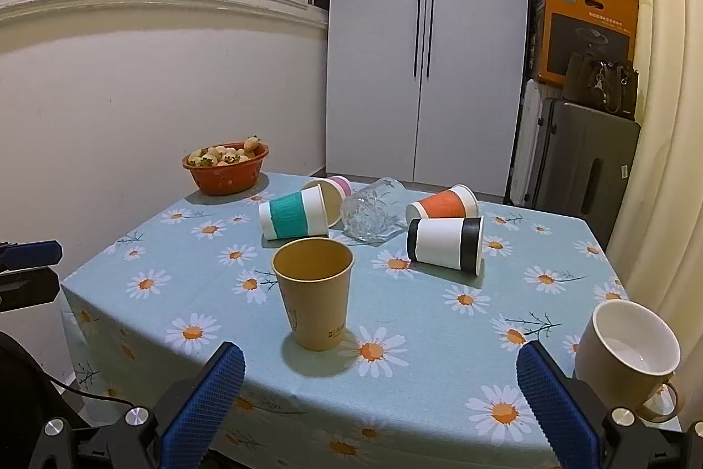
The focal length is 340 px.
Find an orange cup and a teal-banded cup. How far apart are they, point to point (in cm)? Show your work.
Orange cup: pixel (457, 200), depth ≈ 48.3 cm
Teal-banded cup: pixel (291, 215), depth ≈ 45.1 cm
Offset in the image plane ≈ 23.5 cm
Depth offset = 48.3 - 45.1 = 3.2 cm
Straight-line distance = √(offset in the image plane² + depth offset²) = √(23.5² + 3.2²) = 23.7 cm
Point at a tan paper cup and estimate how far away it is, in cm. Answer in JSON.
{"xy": [334, 188], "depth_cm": 49.3}
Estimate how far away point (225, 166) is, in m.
0.562
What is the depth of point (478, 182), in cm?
173.4
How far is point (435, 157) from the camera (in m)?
1.729
